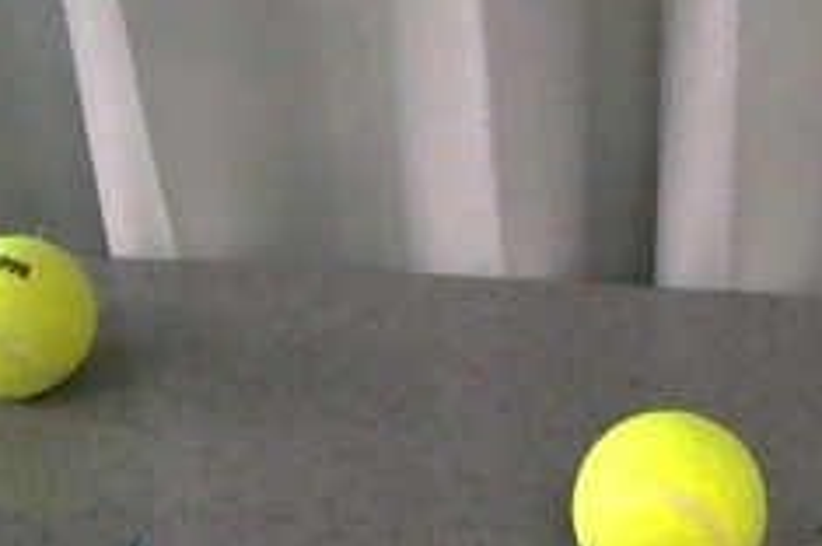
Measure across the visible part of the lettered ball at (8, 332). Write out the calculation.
Physical span ≈ 6.8 cm
Edges: (8, 236), (8, 397)
Span in the image = 397 - 236 = 161 px
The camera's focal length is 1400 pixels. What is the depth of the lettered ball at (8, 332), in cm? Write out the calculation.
Depth = focal length · physical span / span in the image = 1400 · 6.8 / 161 = 59.1 cm
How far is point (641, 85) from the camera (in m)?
0.672
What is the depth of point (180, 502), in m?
0.548
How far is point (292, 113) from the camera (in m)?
0.697
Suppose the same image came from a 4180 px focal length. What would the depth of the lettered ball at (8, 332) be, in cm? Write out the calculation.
Depth = focal length · physical span / span in the image = 4180 · 6.8 / 161 = 176.5 cm
